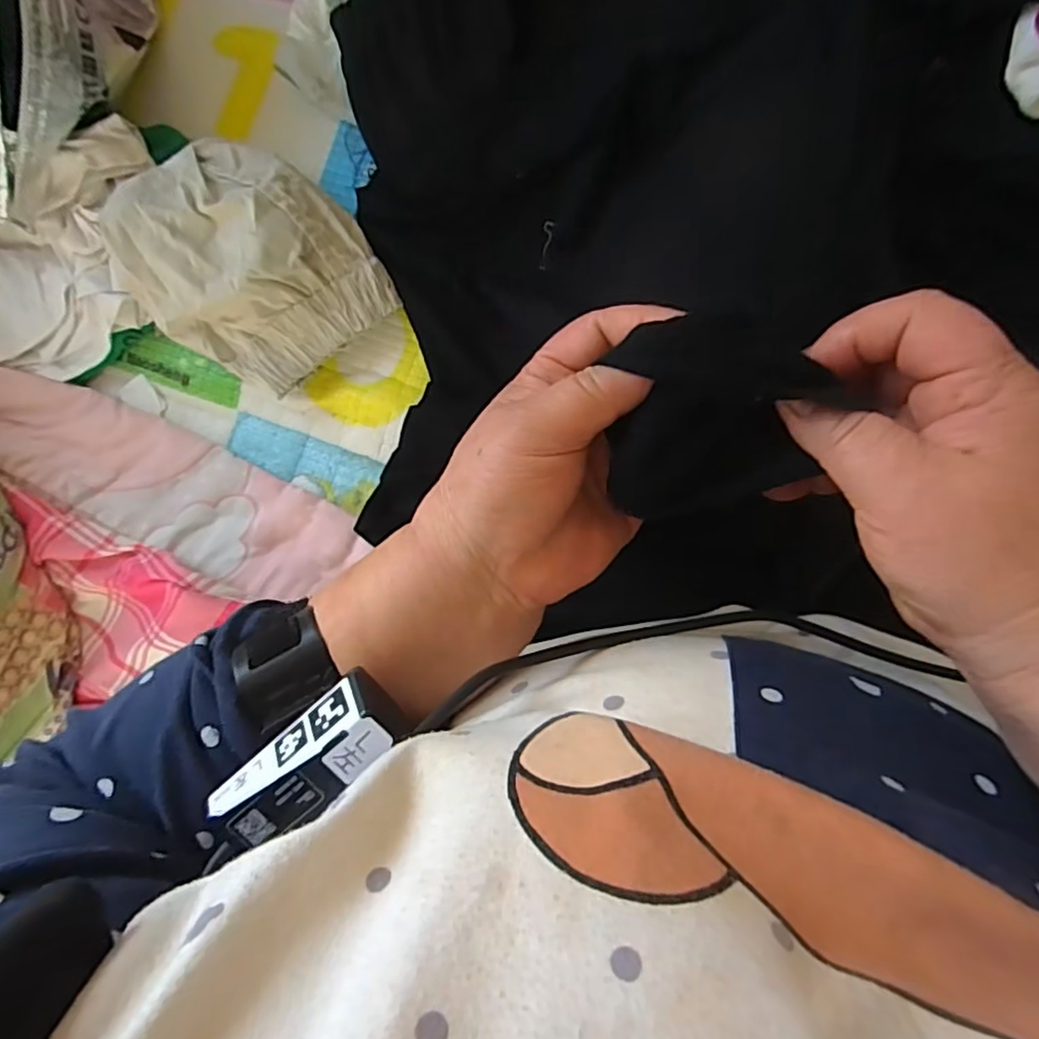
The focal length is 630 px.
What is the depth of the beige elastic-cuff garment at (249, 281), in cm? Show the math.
Edges: (147, 169), (332, 355)
Actual span ≈ 21.1 cm
Apparent span = √((332 - 147)² + (355 - 169)²) = 262 px
Depth = focal length · actual span / apparent span = 630 · 21.1 / 262 = 50.7 cm
